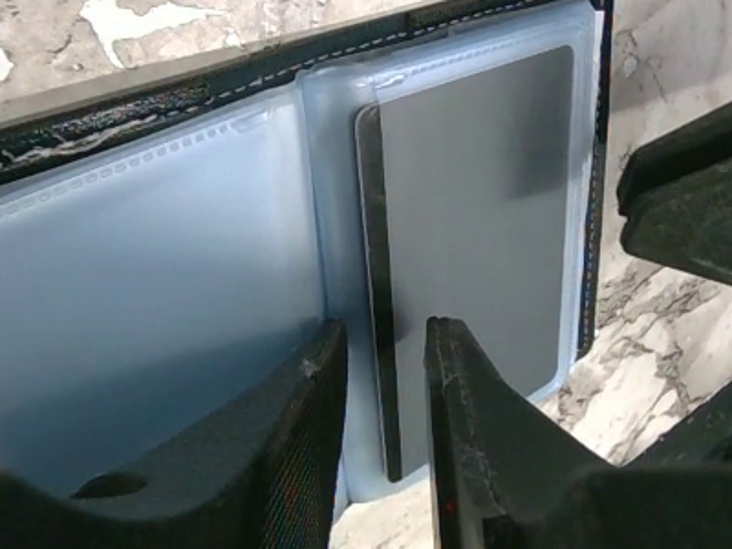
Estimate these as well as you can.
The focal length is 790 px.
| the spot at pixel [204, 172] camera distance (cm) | 12.0 |
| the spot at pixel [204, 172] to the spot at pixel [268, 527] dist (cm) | 6.0 |
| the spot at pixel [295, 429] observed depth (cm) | 9.4 |
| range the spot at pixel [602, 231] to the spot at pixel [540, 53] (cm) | 7.9 |
